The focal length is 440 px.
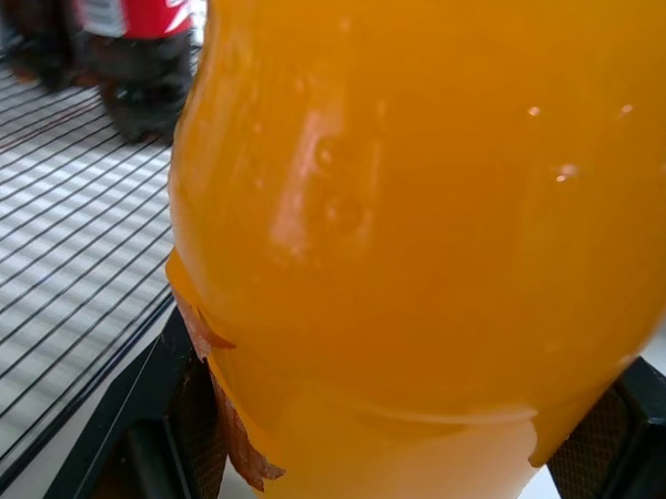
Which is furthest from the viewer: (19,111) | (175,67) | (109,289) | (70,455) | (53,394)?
(19,111)

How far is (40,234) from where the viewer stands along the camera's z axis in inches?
8.49

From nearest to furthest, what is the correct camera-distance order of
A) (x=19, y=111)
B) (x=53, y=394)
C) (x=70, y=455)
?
1. (x=70, y=455)
2. (x=53, y=394)
3. (x=19, y=111)

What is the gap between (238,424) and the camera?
0.06 m

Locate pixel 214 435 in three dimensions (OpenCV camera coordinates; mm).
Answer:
(-20, 31, 72)

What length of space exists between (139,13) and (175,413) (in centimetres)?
22.6

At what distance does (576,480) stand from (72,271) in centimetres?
20.8

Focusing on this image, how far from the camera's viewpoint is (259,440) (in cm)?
6.2

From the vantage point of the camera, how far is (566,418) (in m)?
0.06

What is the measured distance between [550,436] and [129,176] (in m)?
0.26

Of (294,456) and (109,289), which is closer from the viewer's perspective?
(294,456)

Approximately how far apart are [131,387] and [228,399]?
0.046ft

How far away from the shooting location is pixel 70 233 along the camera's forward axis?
0.715ft

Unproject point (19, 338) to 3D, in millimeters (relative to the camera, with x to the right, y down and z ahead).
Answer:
(-124, 35, 172)

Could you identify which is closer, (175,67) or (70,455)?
(70,455)

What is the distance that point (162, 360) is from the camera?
6.6 centimetres

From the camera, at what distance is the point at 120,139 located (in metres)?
0.28

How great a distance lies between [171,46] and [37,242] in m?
0.12

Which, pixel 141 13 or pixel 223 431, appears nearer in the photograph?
pixel 223 431

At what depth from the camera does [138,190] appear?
249mm

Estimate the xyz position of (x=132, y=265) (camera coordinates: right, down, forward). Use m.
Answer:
(-0.095, 0.008, 0.207)

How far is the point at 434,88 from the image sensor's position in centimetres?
4.3

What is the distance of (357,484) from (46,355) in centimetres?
15.7
